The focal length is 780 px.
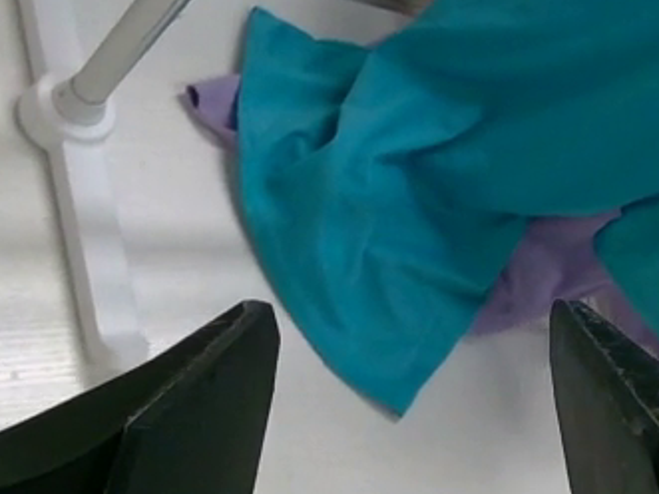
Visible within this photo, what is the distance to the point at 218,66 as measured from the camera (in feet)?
2.249

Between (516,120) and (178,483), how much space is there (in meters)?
0.616

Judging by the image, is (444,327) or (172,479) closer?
(172,479)

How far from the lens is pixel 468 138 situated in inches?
27.11

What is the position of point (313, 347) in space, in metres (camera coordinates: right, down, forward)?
(-0.011, 0.079, 0.628)

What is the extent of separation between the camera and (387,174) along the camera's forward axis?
661mm

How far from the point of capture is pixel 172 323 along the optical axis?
565 mm

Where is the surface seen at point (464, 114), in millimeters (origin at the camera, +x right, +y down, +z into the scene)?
(122, -119, 687)

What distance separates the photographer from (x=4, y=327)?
501 millimetres

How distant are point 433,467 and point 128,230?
310 mm

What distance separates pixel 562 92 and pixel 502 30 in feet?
0.243

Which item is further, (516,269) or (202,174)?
(516,269)

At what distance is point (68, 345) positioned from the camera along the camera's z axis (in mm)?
519

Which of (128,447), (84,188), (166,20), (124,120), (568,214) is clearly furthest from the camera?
(568,214)

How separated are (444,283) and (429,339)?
5.4 cm

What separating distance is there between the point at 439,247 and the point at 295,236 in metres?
0.145

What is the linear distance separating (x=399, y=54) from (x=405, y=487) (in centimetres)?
37.5

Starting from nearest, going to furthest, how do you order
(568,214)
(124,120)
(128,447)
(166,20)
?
(128,447), (166,20), (124,120), (568,214)

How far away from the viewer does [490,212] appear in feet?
2.332

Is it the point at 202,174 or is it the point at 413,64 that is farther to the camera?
the point at 413,64

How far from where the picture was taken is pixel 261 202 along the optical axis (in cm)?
63.1

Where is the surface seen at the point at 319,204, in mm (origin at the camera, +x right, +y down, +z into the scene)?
(-6, -34, 617)

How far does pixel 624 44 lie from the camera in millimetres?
600
